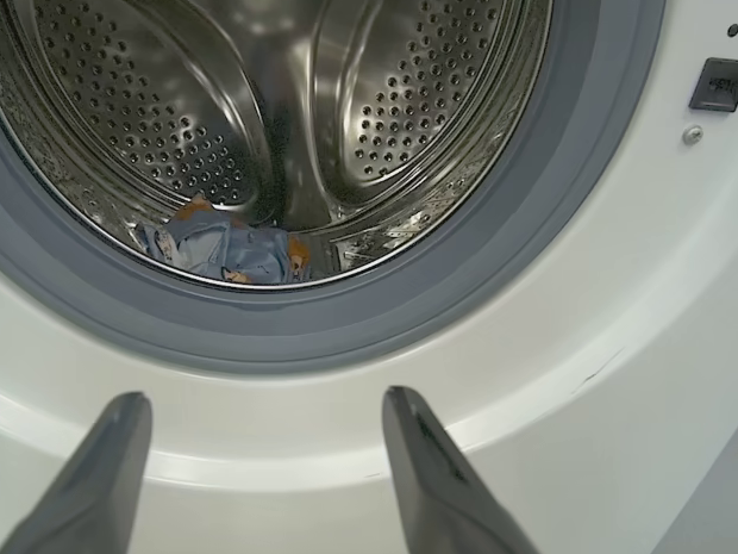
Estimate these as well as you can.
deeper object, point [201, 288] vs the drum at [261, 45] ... the drum at [261, 45]
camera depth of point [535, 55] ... 29 cm
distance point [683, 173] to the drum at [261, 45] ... 41 cm
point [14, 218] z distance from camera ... 26 cm
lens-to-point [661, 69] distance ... 27 cm
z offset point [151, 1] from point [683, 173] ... 24 cm
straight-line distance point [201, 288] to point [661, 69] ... 26 cm
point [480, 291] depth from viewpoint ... 32 cm
